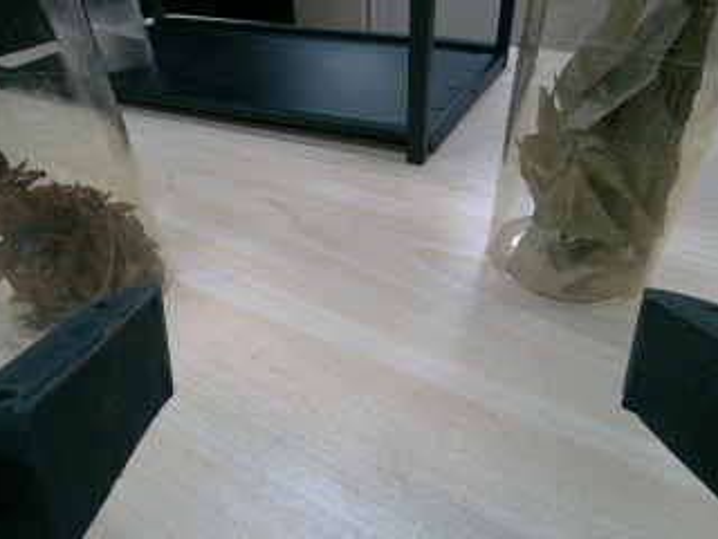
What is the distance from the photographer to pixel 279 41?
467 mm

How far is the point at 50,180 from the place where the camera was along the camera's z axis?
143 millimetres

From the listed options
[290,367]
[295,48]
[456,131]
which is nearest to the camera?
[290,367]

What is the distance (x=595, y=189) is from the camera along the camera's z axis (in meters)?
0.160

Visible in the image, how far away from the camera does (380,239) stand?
223mm

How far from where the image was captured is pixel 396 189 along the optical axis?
257 millimetres

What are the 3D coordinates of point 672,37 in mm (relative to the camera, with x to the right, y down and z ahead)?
(84, -62, 131)

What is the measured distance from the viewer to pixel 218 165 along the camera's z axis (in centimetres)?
28.6

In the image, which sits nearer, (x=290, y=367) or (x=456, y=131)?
(x=290, y=367)

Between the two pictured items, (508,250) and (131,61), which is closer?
(508,250)

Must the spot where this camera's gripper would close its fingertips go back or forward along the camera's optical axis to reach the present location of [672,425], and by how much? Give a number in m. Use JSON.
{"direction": "back", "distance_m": 0.028}

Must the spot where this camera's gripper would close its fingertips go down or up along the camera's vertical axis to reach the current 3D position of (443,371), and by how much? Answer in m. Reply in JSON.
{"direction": "down", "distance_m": 0.027}

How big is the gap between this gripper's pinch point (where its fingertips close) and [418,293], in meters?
0.083

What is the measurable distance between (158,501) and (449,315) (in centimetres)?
11.3

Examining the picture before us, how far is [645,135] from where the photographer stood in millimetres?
148

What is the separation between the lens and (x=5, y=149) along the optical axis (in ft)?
0.439

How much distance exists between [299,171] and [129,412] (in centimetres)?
21.5

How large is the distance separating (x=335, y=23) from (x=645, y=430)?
6.289 feet

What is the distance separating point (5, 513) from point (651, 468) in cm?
14.8

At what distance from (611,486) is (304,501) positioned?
83 millimetres

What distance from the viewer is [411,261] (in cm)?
20.9

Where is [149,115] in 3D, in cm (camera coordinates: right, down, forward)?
(-15.3, -11.2, 35.2)

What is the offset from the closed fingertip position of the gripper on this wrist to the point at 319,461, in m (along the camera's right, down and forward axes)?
(-0.018, 0.048, 0.026)

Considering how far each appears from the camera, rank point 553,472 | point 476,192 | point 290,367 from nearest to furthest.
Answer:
1. point 553,472
2. point 290,367
3. point 476,192

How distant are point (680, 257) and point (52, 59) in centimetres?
23.9

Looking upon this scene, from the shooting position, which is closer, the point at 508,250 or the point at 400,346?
the point at 400,346

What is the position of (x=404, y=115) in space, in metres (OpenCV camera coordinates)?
(0.030, -0.100, 0.317)
